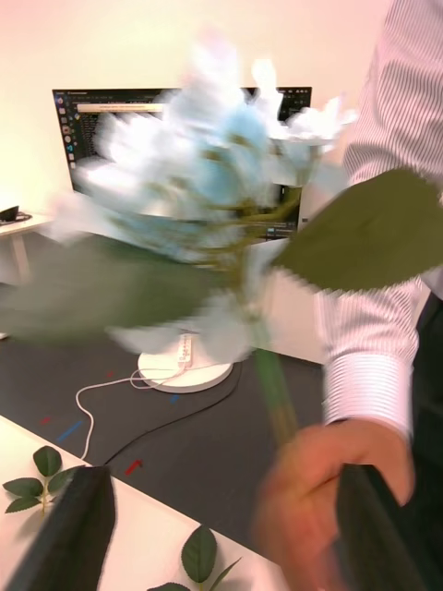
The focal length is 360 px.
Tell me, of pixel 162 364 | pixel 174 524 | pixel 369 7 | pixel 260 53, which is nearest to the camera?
pixel 174 524

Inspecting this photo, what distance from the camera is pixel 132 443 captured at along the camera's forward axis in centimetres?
158.3

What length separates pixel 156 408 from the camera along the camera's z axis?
1.782 metres

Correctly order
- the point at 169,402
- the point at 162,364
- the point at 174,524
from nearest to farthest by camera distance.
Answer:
the point at 174,524, the point at 169,402, the point at 162,364

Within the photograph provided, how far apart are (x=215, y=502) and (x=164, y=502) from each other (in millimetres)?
187

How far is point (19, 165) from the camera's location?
8.482 ft

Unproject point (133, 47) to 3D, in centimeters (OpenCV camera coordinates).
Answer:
(-42.4, -126.6, 182.2)

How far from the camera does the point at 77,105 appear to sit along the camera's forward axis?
5.170 feet

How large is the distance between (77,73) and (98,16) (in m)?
0.323

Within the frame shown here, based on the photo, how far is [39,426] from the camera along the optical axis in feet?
5.614

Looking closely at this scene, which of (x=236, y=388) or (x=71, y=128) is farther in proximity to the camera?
(x=236, y=388)

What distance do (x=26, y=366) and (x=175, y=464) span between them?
4.024ft

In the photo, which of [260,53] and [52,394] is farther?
[52,394]

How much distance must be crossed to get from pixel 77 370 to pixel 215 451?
39.87 inches

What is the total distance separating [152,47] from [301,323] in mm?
1602

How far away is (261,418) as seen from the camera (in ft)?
5.525

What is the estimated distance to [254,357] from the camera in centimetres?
214.9

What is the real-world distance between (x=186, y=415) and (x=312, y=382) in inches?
26.57

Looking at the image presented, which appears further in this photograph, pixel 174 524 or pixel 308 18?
pixel 308 18

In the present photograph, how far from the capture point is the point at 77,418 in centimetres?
174.3

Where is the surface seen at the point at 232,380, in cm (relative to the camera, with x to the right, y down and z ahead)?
(8.2, 45.3, 195.9)

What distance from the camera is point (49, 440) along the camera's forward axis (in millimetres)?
1621

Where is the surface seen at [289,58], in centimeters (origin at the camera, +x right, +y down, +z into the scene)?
(30.7, -101.2, 152.5)
